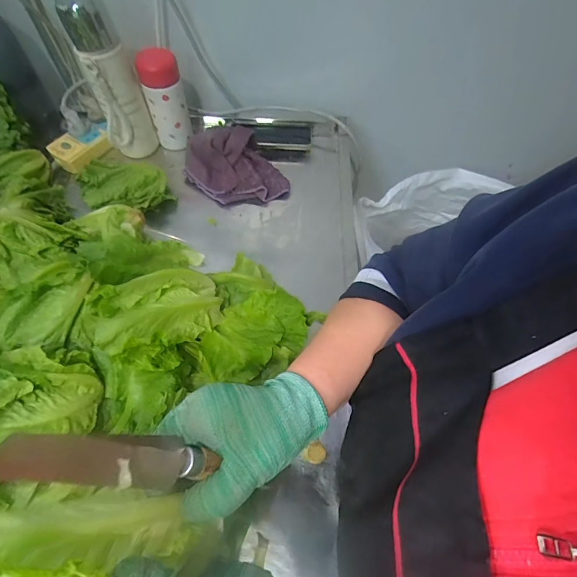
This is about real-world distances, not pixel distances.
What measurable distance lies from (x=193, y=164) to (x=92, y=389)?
421 millimetres

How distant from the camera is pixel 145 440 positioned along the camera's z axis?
20.1cm

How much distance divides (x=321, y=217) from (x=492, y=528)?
1.735 feet

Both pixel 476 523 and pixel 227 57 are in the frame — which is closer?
pixel 476 523

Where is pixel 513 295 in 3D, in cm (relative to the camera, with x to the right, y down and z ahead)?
(12.6, 0.4, 20.7)

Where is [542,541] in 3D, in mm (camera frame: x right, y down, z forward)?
(118, 117, 170)

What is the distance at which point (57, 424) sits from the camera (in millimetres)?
385

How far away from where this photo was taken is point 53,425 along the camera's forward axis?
0.38 meters

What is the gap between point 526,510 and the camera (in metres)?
0.18

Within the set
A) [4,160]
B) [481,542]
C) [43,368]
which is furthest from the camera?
[4,160]

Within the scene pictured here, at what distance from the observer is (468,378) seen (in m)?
0.22

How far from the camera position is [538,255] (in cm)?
20.2

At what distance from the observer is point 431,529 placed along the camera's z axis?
0.20 m

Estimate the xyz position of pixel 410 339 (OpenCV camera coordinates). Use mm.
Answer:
(84, 35, 253)

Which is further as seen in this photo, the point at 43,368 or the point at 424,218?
the point at 424,218

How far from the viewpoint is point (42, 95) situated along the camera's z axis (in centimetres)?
68.7

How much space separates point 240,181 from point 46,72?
423mm

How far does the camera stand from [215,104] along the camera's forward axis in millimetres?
768

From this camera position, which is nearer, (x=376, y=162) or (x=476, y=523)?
(x=476, y=523)

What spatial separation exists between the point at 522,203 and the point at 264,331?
0.32m

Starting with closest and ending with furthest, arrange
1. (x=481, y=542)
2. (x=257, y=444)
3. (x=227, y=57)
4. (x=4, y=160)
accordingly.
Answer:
(x=481, y=542), (x=257, y=444), (x=4, y=160), (x=227, y=57)

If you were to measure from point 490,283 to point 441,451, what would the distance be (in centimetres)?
10.2

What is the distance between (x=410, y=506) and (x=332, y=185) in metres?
0.59
